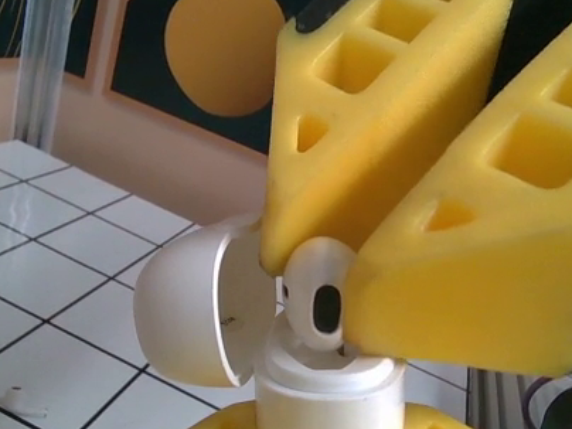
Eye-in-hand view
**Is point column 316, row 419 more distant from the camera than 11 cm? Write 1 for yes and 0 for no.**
0

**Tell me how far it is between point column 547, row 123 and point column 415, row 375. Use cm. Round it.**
59 cm

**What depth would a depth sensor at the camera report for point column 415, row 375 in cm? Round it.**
61 cm

